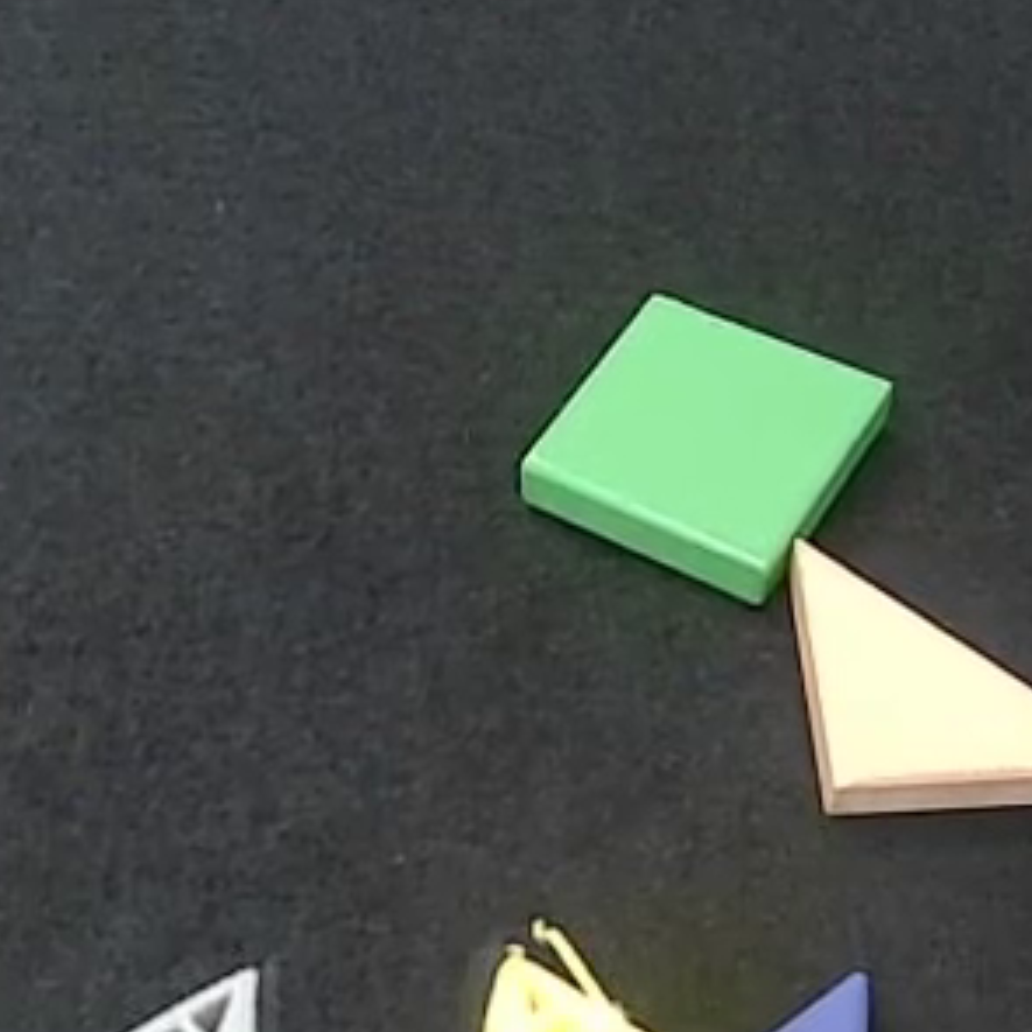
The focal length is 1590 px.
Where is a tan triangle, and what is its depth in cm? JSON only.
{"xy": [946, 711], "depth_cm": 18.0}
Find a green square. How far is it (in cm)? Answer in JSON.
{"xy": [704, 449], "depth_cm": 20.2}
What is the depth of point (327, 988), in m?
0.179
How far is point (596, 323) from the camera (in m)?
0.224
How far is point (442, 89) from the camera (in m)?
0.252
